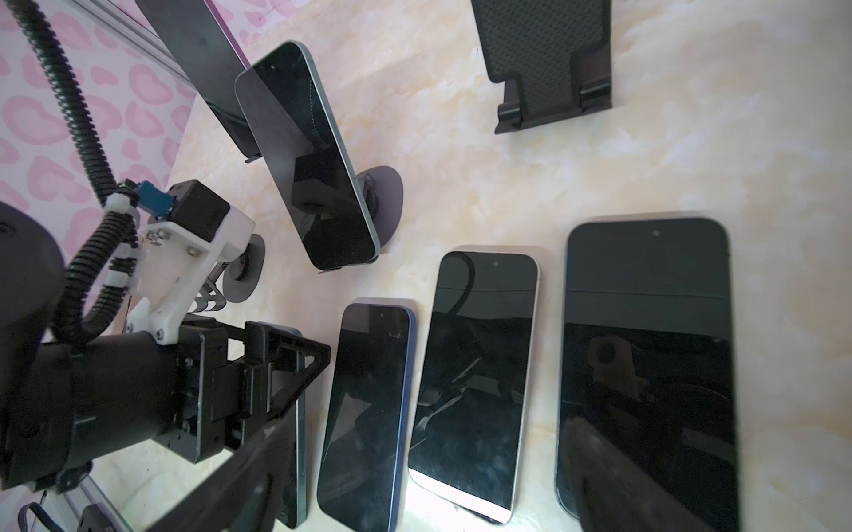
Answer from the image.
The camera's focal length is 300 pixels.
[request] To end up at the black folding phone stand at 546,39, does the round-based stand at 380,180 have to move farther from the camera or closer to it?
[reply] closer
[request] Does the blue-edged phone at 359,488 have to be shifted right or left in the frame to come in line with the gripper?
[reply] right
[request] If someone slid the blue-edged phone over to the round-based stand at 380,180, would it travel up or down in the frame?
[reply] up
[request] Need to move the gripper away from the black folding phone stand at 546,39 — which way sideways should it go?
[reply] left
[request] right or left: where does the black folding phone stand at 546,39 have to go to get to the round-based stand at 380,180?
[reply] left
[request] Which vertical direction in the frame gets the blue-edged phone over to the black folding phone stand at 546,39?
[reply] up
